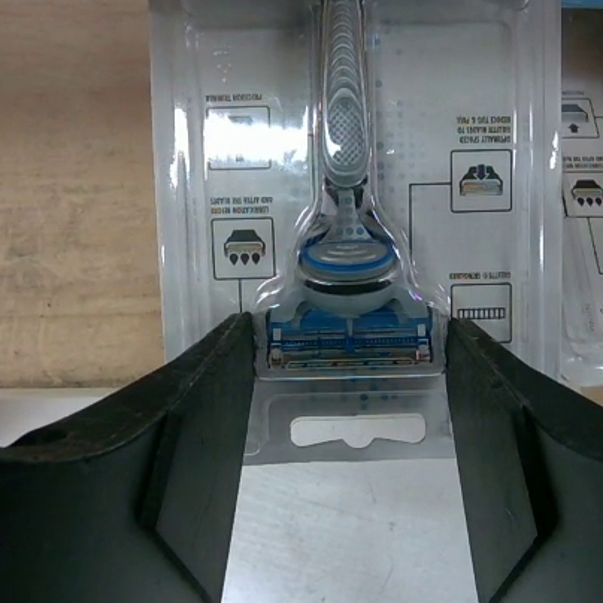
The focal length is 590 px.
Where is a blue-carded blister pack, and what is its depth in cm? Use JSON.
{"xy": [357, 58], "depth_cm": 13.0}
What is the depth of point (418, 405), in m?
0.146
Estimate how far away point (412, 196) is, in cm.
14.3
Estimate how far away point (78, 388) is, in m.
0.152
